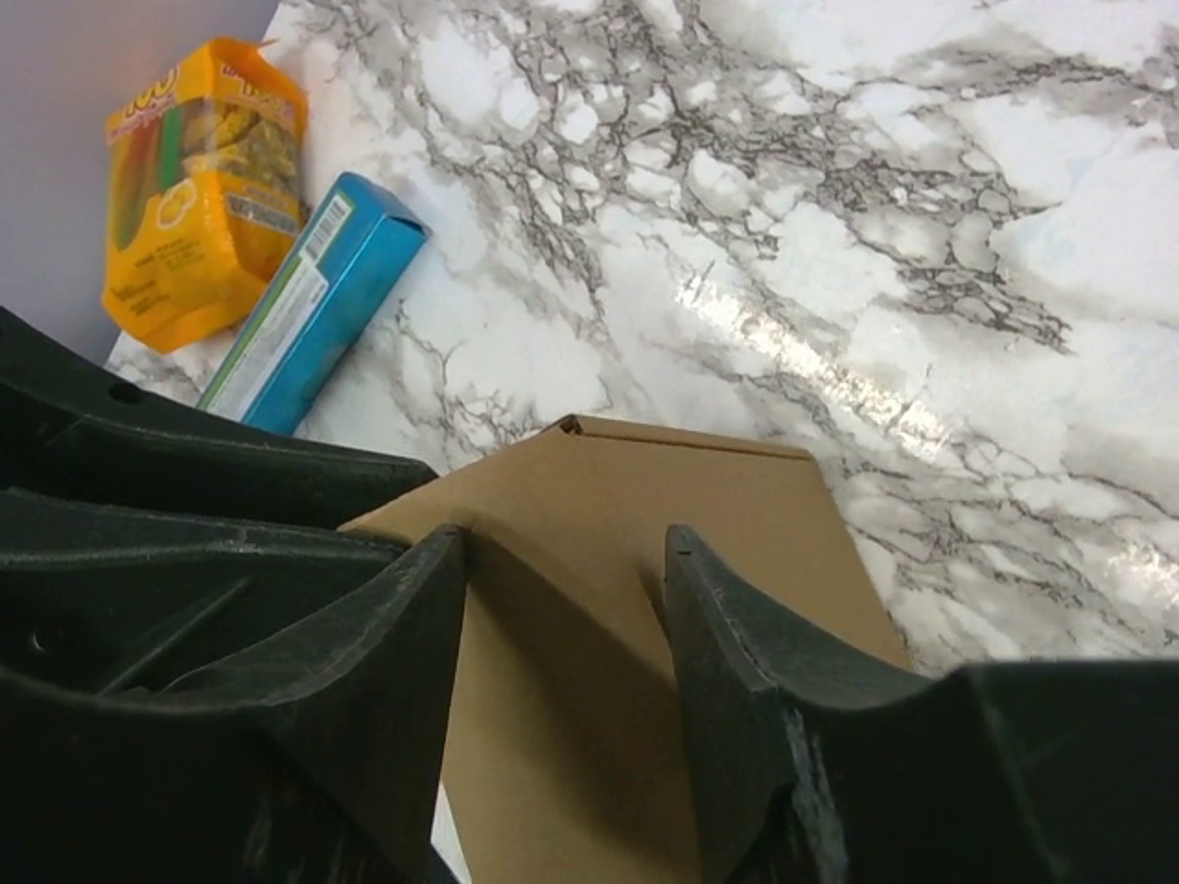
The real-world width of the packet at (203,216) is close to 121 millimetres.
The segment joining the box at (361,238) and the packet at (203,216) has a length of 105 millimetres.
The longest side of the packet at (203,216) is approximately 179 millimetres.
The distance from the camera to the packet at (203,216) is 420 millimetres.
